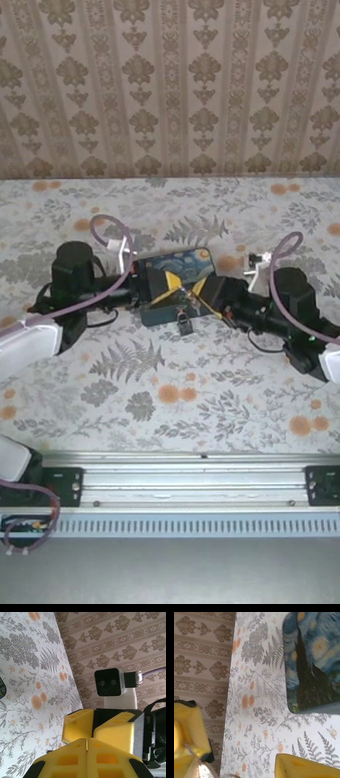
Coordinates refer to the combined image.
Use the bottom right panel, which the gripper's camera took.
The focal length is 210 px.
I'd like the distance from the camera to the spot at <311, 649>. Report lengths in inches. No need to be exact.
9

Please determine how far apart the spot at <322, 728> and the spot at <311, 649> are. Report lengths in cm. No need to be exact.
13

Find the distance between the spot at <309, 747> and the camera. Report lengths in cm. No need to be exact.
32

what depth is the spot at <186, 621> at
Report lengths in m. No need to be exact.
0.69

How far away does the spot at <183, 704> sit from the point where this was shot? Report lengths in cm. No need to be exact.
15

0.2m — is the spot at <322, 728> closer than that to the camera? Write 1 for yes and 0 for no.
0

